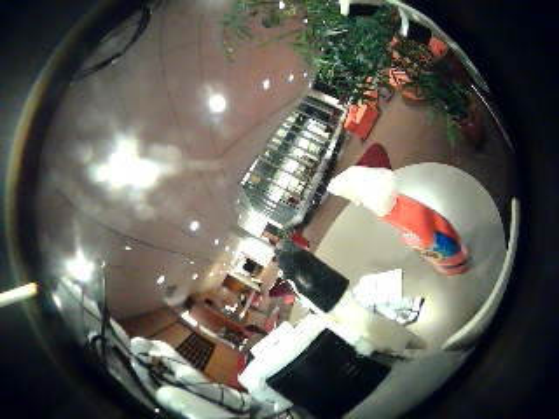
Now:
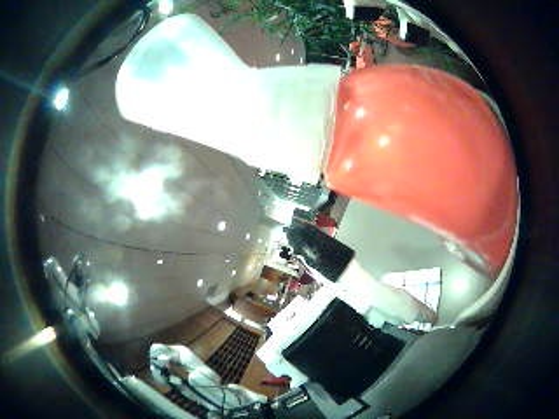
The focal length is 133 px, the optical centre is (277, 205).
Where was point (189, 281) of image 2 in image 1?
[150, 277]
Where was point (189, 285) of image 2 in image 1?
[150, 280]
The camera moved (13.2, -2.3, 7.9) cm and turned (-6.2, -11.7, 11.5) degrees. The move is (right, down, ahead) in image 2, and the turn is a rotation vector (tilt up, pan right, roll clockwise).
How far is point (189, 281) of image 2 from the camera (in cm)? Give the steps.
Match in image 1: (150, 277)
Lens distortion: too large to triangulate
Depth by eye ≈ 274.4 cm
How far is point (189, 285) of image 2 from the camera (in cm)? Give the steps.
Match in image 1: (150, 280)
Lens distortion: too large to triangulate
Depth by eye ≈ 274.4 cm
